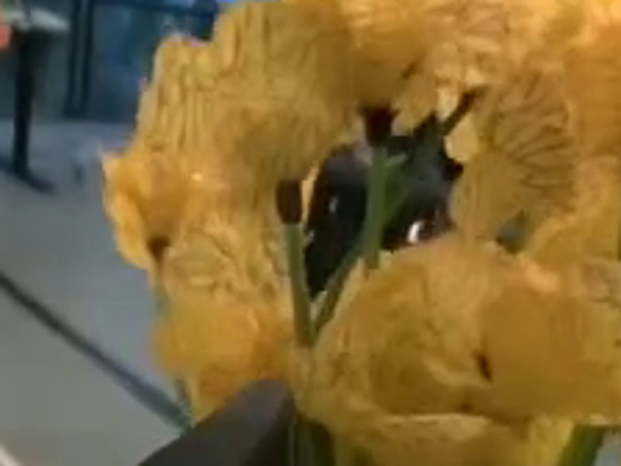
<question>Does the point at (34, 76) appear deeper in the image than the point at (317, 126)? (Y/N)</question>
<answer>Y</answer>
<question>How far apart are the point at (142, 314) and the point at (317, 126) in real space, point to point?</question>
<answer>3.01 m</answer>
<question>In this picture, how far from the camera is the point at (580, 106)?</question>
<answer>0.11 m</answer>
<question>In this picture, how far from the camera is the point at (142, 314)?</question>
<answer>3.06 m</answer>
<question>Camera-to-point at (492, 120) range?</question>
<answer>0.11 m</answer>
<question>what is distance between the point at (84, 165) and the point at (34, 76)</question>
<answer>0.50 m</answer>
